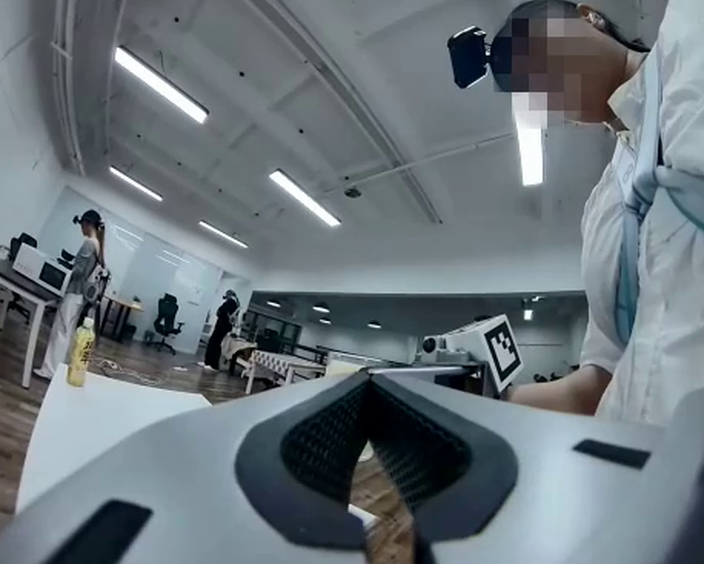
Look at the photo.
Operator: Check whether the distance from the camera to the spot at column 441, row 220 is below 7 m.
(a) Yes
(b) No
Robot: (a)
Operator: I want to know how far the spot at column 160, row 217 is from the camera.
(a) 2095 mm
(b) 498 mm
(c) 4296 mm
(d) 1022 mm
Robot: (c)
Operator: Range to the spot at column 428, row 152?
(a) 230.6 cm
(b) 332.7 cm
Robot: (a)
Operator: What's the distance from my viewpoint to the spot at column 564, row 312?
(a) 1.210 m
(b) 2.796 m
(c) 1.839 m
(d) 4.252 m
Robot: (d)
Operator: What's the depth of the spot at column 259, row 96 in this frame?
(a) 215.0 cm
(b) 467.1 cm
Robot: (a)
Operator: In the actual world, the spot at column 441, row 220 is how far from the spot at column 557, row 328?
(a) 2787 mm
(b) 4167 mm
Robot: (b)
